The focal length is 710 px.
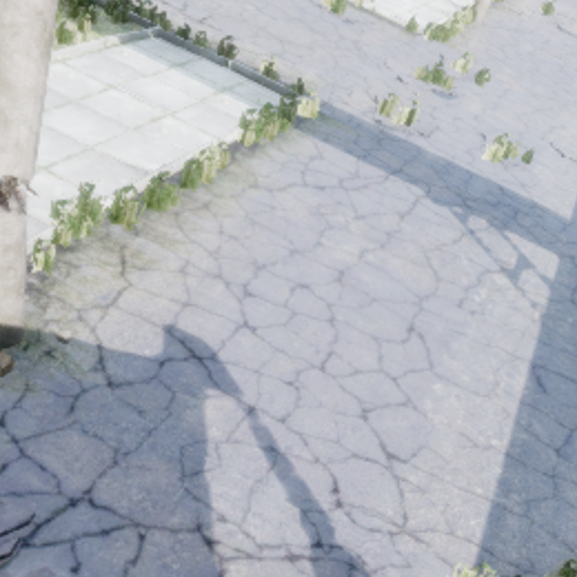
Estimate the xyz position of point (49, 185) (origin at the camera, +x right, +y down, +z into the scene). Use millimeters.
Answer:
(-2863, -1149, 9239)

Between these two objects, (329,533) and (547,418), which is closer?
(329,533)

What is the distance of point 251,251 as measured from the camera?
365 inches

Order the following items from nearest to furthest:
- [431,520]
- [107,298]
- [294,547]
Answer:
[294,547]
[431,520]
[107,298]

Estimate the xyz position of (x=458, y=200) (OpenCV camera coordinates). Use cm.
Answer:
(298, -142, 1260)

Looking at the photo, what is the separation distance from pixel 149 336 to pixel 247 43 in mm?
10329

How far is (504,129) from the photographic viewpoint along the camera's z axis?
1674 centimetres

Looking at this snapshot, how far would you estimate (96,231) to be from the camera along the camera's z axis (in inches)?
342

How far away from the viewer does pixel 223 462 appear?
6.19 meters

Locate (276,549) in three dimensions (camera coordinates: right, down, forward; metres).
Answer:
(-0.10, 2.15, 5.55)

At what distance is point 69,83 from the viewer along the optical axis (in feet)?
38.9

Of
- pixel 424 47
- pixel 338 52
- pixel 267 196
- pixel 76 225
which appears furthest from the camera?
pixel 424 47

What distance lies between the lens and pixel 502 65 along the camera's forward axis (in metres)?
21.7

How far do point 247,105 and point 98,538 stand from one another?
373 inches

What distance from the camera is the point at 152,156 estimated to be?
10489 millimetres

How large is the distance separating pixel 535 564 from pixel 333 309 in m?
3.85

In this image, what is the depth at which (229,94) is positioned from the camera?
13.5 metres

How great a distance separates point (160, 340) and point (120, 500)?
2113 millimetres

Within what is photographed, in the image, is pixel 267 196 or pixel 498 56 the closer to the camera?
pixel 267 196

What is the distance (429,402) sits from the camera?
7698mm

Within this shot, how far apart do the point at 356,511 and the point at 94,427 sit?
2411mm

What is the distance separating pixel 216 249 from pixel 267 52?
323 inches

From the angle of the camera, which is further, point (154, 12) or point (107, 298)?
point (154, 12)
